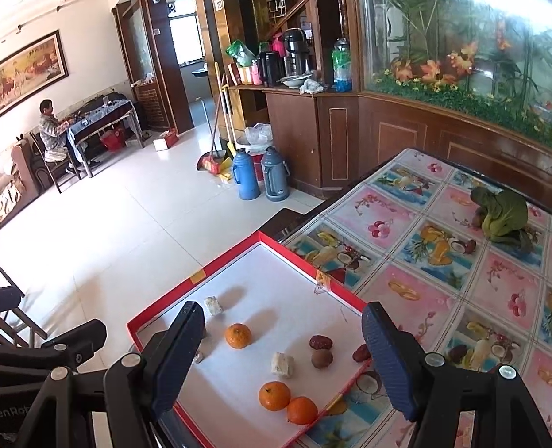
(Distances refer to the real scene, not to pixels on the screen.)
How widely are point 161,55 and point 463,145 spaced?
3.409m

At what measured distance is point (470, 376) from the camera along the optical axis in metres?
0.064

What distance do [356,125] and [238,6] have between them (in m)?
1.305

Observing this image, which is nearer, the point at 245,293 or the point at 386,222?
the point at 245,293

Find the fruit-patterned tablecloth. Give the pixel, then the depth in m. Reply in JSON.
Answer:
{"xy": [507, 300], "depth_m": 0.304}

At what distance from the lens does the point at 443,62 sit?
3.123ft

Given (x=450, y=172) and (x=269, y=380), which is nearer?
(x=269, y=380)

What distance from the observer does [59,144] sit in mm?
2467

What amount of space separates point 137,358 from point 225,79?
2186mm

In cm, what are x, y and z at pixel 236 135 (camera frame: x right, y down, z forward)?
(-33.3, -73.4, 218.0)

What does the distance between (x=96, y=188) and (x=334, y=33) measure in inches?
110.39

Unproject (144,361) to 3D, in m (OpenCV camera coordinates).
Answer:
(-0.045, 0.046, 0.076)

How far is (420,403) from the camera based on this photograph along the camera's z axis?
0.059 meters

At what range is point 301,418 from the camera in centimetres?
22.9

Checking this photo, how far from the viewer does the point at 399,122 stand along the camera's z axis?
1267mm

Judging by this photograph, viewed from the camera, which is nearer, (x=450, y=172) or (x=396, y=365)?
(x=396, y=365)

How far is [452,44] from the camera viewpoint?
0.866 meters

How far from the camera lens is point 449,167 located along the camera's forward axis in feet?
1.957
